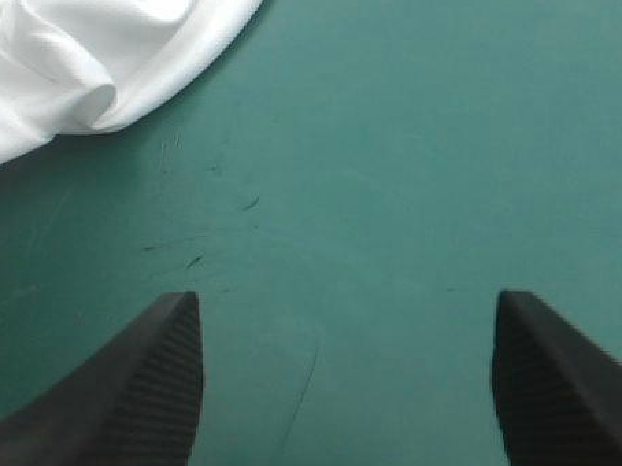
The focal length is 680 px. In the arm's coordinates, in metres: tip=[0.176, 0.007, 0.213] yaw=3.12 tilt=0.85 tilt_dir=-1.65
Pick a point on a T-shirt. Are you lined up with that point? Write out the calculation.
T-shirt: pixel (65, 17)
Going straight down, the gripper lands at: (308, 431)
Offset right in the picture ≈ -0.100 m
Offset up in the picture ≈ 0.143 m
Picture right, in the arm's axes = (cos(yaw), sin(yaw)) = (cos(3.12), sin(3.12)) = (-1.000, 0.022)
Picture up, in the arm's axes = (-sin(yaw), cos(yaw)) = (-0.022, -1.000)
Move = offset right × picture right + offset up × picture up = -0.100 × (-1.000, 0.022) + 0.143 × (-0.022, -1.000) = (0.097, -0.145) m
Target = tip + move = (0.176, 0.007) + (0.097, -0.145) = (0.273, -0.138) m
Length of the move = √(0.097² + (-0.145)²) = 0.174 m
Lined up (within 0.02 m)? 0.174 ≥ 0.02, so no
